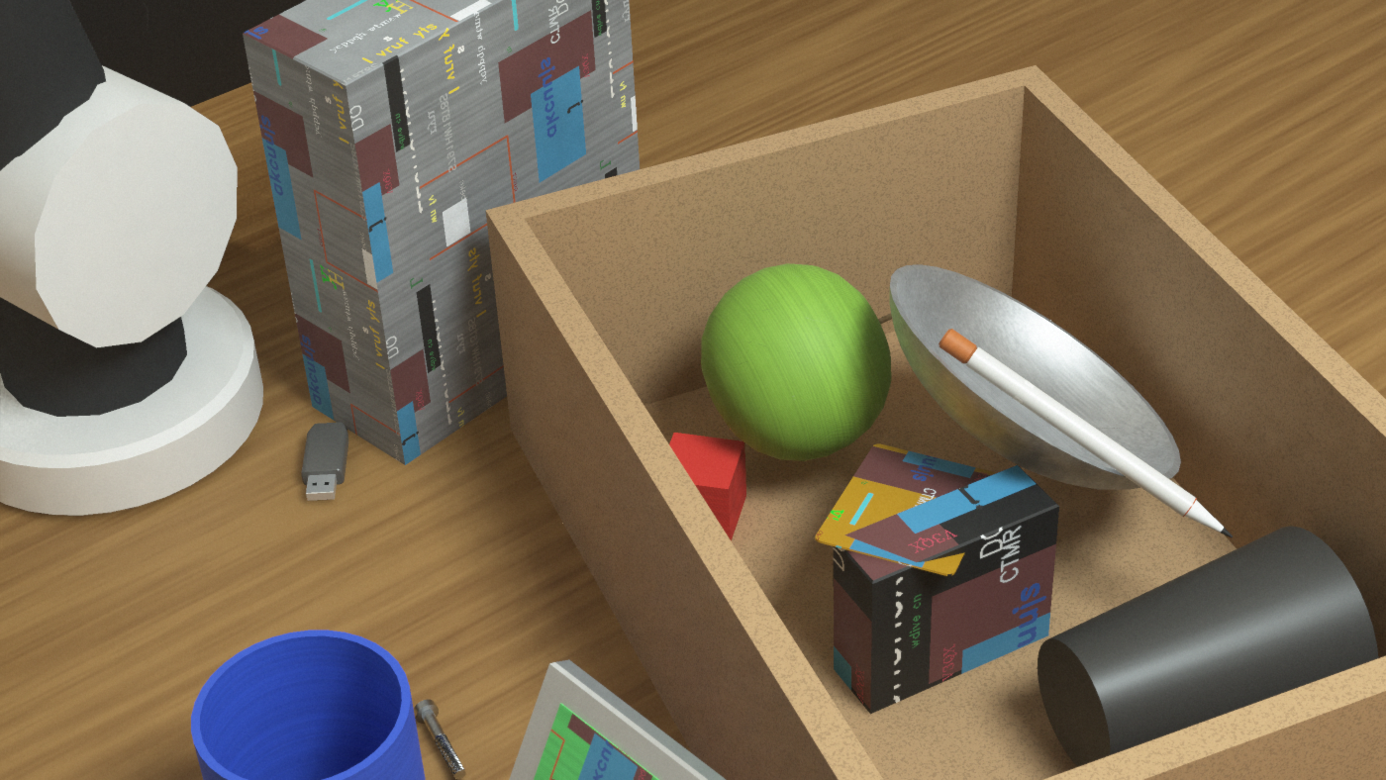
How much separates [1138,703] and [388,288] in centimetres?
35.5

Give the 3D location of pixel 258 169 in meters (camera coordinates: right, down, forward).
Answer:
(-0.228, -0.116, 1.205)

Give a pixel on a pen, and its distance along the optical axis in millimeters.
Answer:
(1077,430), 864 millimeters

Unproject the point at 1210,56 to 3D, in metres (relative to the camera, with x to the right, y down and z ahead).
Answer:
(0.283, -0.182, 1.255)

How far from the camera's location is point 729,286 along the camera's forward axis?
1017mm

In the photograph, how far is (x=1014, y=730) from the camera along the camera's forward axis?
2.881ft

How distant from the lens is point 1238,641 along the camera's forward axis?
82.2 cm

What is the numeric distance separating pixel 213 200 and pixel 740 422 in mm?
241

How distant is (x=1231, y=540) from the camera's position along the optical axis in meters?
0.953

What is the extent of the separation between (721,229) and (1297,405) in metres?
0.260

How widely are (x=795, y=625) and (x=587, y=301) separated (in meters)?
0.171

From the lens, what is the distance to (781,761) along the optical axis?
76.4cm

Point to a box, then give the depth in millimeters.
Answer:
(937, 614), 871 millimeters

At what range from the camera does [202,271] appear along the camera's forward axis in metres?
0.978

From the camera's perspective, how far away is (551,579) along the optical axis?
957 millimetres

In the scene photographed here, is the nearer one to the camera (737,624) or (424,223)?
(737,624)

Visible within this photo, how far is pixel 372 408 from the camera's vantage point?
1010 mm

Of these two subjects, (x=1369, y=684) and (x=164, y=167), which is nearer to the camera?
(x=1369, y=684)

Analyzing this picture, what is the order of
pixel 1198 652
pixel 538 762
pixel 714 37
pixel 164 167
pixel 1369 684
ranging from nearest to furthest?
pixel 538 762 < pixel 1369 684 < pixel 1198 652 < pixel 164 167 < pixel 714 37
